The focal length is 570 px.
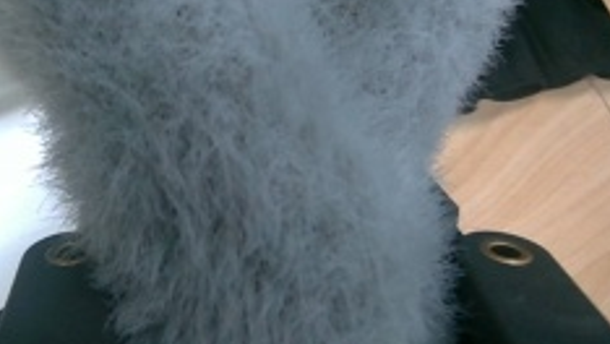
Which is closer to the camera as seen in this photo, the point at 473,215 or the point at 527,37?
the point at 473,215

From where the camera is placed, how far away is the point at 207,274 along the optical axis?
6.2 centimetres

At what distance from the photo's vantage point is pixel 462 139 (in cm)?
35.7

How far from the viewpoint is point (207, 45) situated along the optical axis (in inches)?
2.46

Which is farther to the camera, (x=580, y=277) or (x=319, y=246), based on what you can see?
(x=580, y=277)

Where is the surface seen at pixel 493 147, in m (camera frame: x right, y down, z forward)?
(0.113, -0.015, 0.366)

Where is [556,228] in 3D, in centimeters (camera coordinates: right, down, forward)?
(14.8, 3.4, 36.3)

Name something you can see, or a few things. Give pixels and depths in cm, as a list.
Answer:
- mitten (264,188): 6.3 cm

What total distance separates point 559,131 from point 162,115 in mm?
382

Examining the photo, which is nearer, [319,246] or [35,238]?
[319,246]

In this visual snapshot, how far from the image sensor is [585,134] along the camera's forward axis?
1.342 feet

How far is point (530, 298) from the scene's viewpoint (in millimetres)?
74

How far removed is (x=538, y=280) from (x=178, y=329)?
47 millimetres

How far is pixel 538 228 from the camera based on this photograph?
35.6 centimetres

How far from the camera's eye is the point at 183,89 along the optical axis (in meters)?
0.062

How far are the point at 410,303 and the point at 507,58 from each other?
1.109ft

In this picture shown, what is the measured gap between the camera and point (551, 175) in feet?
1.241
